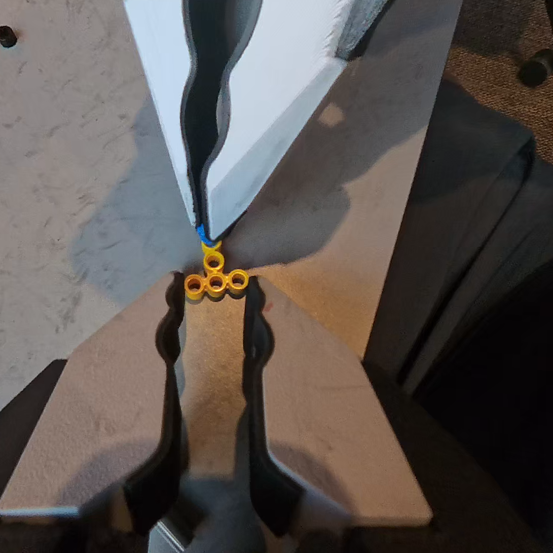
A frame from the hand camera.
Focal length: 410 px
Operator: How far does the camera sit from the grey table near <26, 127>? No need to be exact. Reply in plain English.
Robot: It's about 0.16 meters away.
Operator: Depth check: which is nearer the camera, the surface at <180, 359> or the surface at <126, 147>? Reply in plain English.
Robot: Should be the surface at <180, 359>.
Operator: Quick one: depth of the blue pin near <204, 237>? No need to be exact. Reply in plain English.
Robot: That's 0.15 meters.
